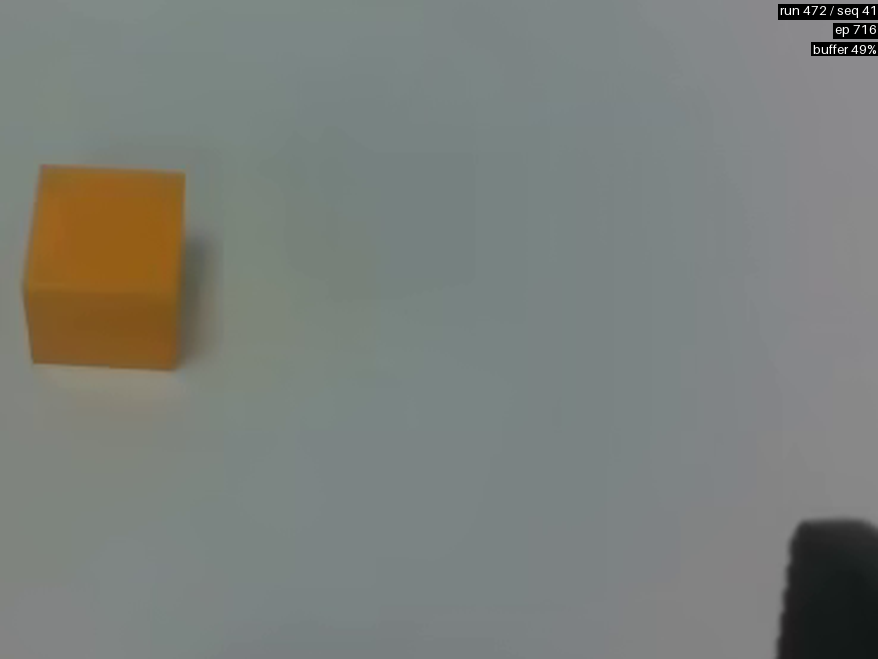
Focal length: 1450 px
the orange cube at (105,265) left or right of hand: Left.
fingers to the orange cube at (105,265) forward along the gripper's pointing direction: 9.8 in.
